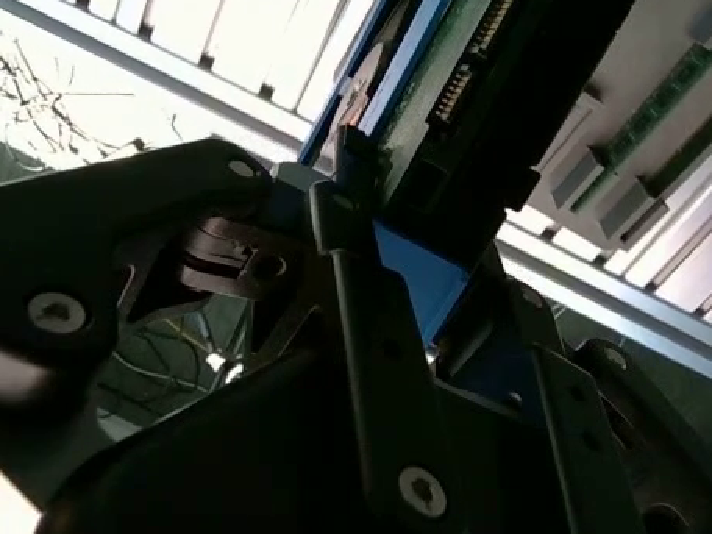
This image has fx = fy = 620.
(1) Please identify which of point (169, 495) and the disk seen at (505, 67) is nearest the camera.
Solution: point (169, 495)
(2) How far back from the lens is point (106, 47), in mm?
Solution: 366
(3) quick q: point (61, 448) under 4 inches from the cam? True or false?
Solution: True.
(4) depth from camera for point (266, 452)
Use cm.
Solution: 7.2
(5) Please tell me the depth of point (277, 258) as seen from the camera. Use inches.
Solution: 4.4
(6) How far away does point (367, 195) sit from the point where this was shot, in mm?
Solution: 128
